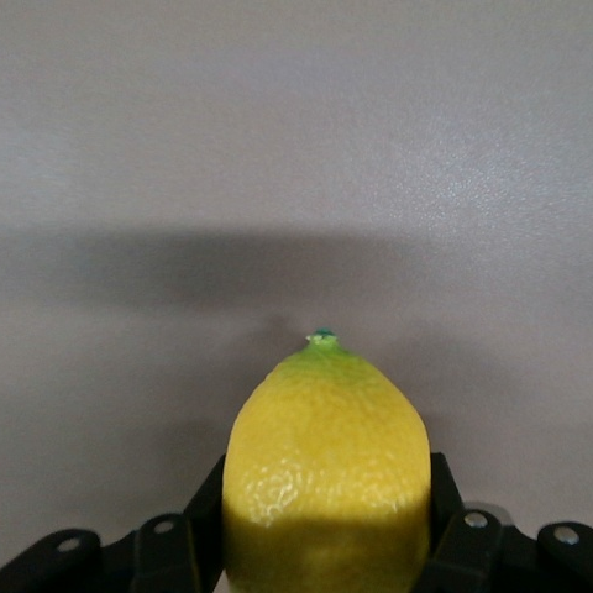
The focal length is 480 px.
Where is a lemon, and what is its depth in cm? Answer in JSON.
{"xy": [328, 478], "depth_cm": 11.1}
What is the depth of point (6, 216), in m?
0.175
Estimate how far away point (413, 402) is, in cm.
18.6
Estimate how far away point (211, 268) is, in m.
0.178
